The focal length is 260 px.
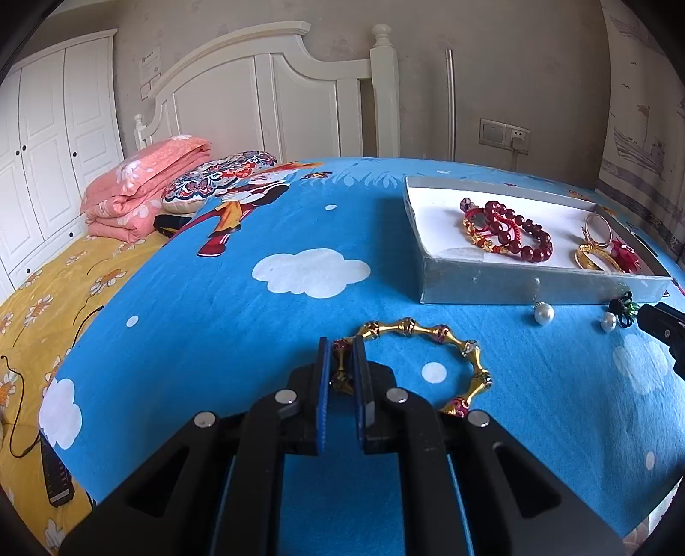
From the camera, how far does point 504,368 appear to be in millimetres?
113

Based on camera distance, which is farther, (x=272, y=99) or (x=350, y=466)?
(x=272, y=99)

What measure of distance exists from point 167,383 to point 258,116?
102.7 cm

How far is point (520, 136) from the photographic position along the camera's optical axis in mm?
599

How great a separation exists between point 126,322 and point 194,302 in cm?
6.8

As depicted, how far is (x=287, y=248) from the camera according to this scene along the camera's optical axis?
0.22 m

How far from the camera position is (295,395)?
0.246 feet

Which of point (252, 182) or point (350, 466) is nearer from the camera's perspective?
point (350, 466)

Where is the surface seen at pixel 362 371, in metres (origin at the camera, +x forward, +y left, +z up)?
(0.089, -0.007, -0.032)

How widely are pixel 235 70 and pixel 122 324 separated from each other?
3.523ft

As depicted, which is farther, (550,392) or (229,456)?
(550,392)

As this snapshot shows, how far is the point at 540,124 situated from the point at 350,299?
2.919 ft

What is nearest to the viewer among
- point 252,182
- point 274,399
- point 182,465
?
point 182,465

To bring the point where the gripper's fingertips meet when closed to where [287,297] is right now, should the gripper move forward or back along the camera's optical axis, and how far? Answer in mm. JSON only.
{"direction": "forward", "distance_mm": 40}

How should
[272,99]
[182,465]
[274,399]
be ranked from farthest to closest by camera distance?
[272,99]
[274,399]
[182,465]

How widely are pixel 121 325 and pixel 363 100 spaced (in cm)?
86.2

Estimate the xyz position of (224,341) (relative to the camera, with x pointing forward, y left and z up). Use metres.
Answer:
(0.143, 0.069, -0.035)

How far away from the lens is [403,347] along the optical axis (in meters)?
0.13

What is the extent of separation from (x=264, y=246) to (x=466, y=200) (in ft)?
0.67

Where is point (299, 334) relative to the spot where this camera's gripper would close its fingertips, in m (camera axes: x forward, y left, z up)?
(0.015, 0.023, 0.005)

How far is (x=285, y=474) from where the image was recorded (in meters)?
0.08

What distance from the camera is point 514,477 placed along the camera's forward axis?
43 millimetres

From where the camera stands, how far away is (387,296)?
0.541 feet

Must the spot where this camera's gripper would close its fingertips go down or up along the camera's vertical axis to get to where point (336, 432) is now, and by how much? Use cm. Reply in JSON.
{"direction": "down", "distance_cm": 2.9}

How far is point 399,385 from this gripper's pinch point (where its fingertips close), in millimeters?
34

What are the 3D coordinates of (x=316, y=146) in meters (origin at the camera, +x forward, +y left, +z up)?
(0.844, 0.090, 0.478)

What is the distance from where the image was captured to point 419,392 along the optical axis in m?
0.11
